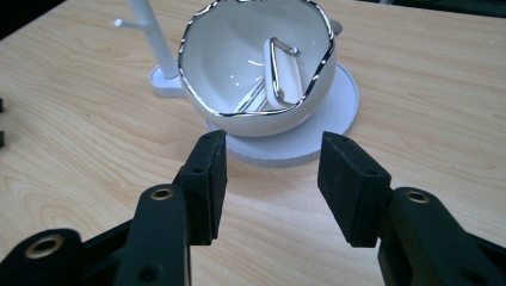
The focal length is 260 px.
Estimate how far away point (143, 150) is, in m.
0.284
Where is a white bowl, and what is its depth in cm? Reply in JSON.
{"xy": [233, 26], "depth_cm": 25.1}
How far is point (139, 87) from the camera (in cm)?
34.9
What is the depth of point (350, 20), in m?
0.370
